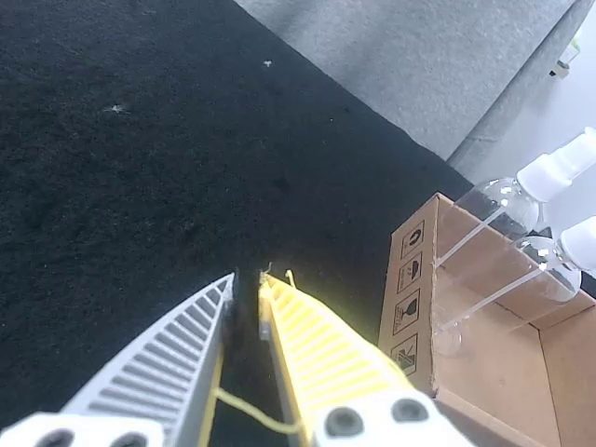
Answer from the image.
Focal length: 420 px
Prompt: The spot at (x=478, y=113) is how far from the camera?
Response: Approx. 0.620 metres

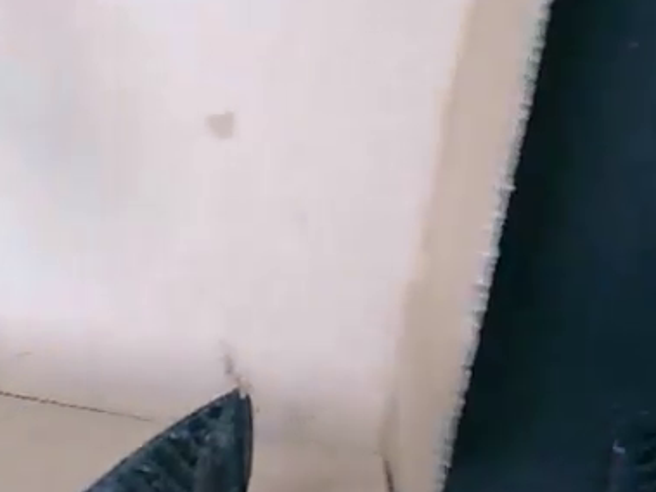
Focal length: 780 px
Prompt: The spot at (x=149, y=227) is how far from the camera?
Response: Approx. 0.184 metres

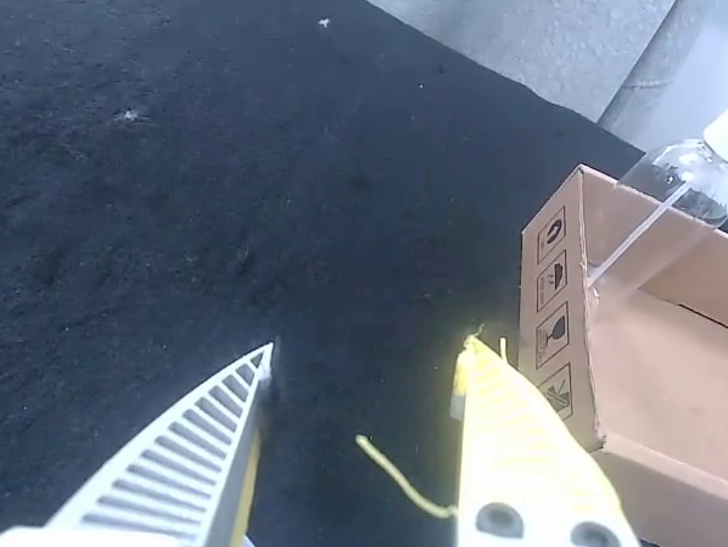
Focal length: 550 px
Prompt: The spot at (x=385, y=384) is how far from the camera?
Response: Approx. 0.240 metres

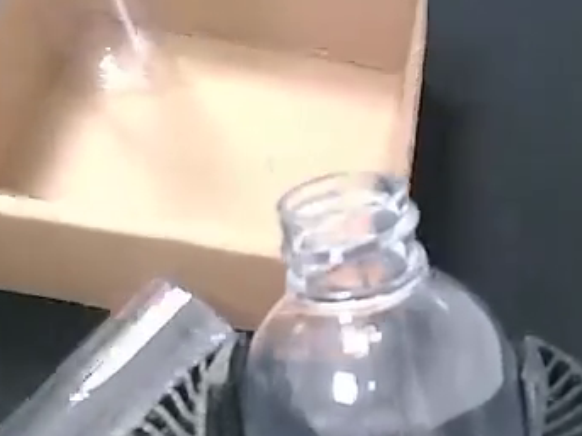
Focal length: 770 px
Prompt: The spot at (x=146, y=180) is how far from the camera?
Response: Approx. 0.300 metres

